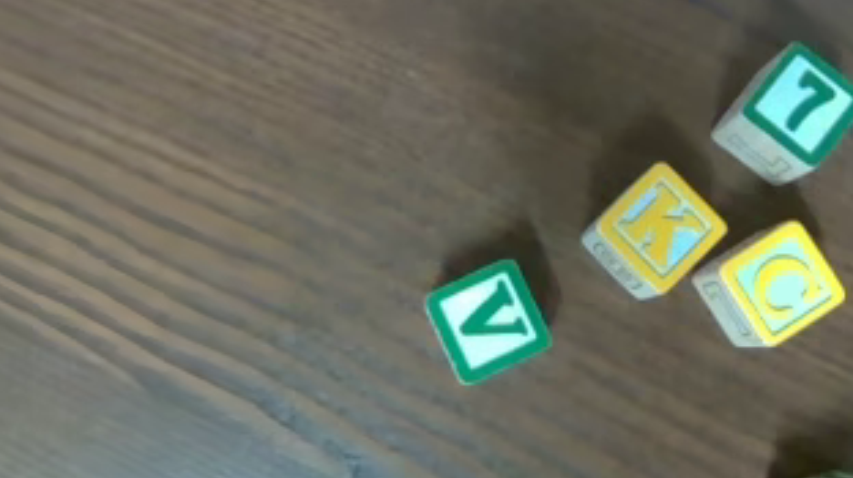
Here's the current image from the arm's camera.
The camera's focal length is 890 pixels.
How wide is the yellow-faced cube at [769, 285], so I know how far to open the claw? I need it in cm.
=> 3.7 cm
